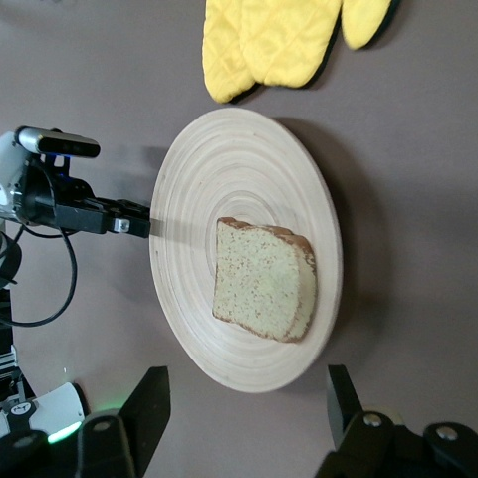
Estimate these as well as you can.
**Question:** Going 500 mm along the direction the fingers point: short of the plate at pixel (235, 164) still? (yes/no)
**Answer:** No.

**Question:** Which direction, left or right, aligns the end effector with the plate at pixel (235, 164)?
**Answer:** left

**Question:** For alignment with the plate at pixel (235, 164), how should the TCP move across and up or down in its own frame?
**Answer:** Left: 27 mm / up: 112 mm.

